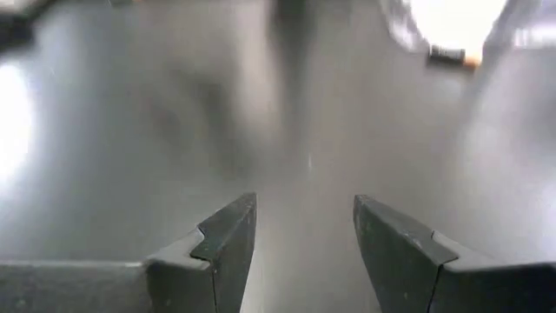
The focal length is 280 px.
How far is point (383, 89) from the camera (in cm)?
29.0
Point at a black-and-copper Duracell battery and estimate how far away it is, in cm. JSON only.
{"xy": [458, 56], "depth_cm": 32.9}
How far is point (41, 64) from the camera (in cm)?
35.1
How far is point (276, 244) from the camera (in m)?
0.194
